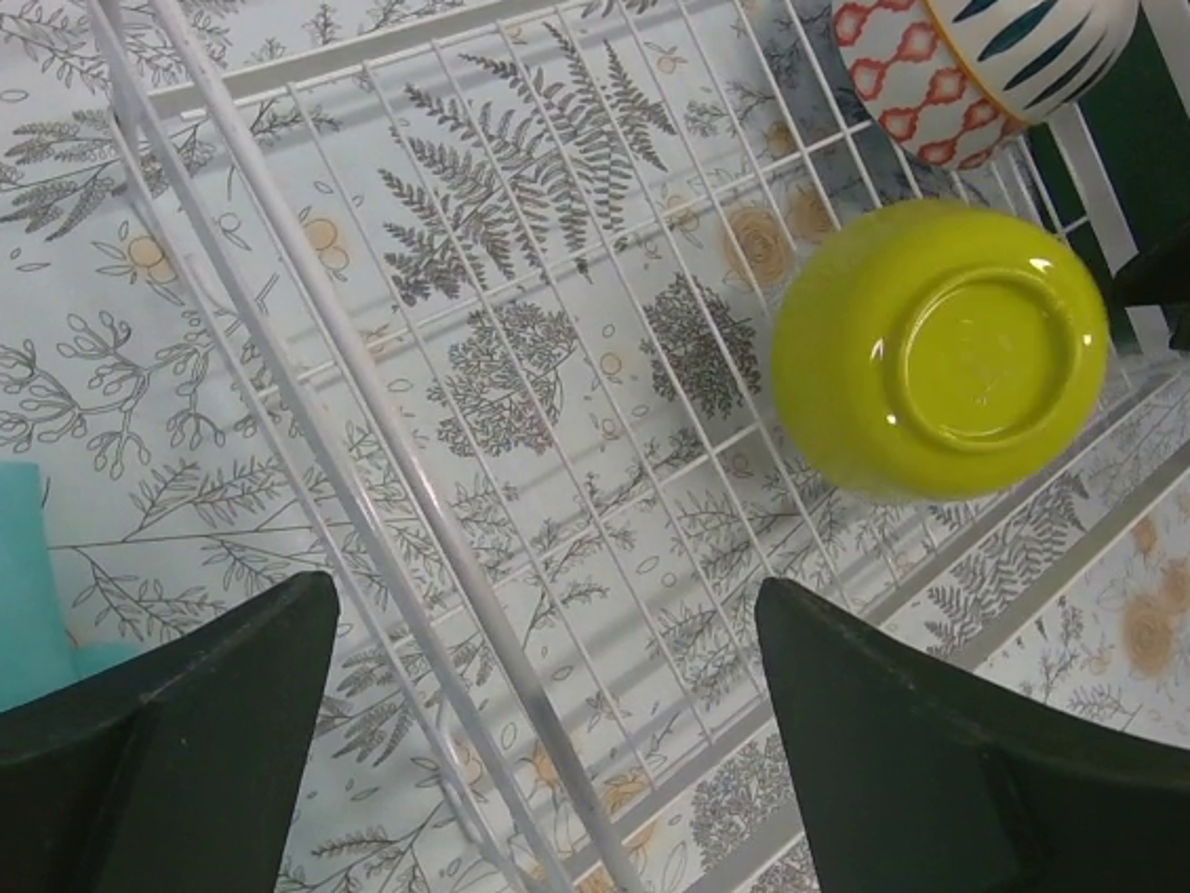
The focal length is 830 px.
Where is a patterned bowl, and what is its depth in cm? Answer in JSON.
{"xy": [959, 64], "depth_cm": 31.7}
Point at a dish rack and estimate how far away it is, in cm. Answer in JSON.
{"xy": [557, 169], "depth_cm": 33.7}
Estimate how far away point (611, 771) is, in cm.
31.8
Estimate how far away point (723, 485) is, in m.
0.353
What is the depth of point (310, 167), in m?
0.297
